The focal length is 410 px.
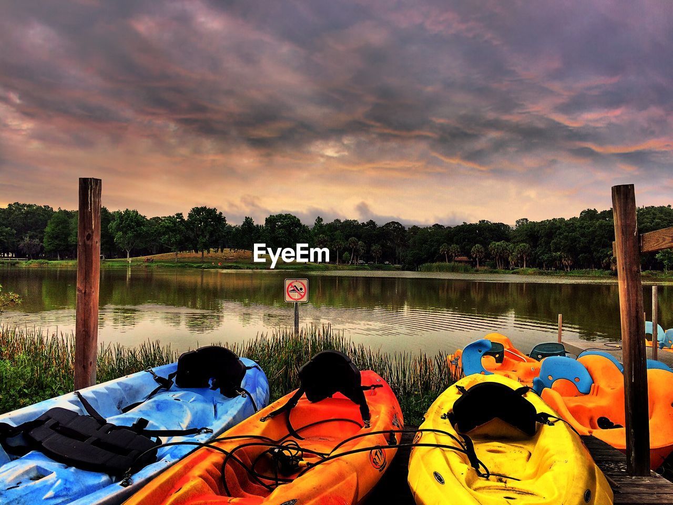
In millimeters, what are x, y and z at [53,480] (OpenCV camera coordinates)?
(-1663, 1336, 2393)

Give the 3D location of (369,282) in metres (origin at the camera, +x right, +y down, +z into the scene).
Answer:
(3.19, 2.84, 38.97)

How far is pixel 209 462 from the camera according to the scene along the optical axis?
253 cm

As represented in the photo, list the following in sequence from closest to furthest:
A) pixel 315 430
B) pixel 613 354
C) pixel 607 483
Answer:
pixel 607 483, pixel 315 430, pixel 613 354

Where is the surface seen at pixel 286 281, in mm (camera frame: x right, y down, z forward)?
(-823, 483, 6742)

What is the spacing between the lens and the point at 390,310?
18.3 m

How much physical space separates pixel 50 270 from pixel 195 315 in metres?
41.8

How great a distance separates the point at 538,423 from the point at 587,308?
20.6m

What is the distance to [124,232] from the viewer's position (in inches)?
2611

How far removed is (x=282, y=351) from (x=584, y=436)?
433 cm

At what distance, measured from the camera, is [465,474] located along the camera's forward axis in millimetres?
2521

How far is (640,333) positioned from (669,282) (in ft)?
159

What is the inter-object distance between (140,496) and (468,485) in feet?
6.23

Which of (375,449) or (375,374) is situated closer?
(375,449)

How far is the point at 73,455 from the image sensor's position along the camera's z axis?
2.64 metres

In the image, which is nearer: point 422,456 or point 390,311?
point 422,456

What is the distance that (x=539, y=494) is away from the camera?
2.28 metres

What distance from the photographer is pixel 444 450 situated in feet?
8.99

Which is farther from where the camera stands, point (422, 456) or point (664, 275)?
point (664, 275)

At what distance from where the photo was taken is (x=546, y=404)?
3.54 meters

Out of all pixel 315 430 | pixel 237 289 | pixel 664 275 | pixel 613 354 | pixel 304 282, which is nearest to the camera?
pixel 315 430

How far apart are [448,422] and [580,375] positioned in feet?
8.58

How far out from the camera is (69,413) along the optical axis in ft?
10.3
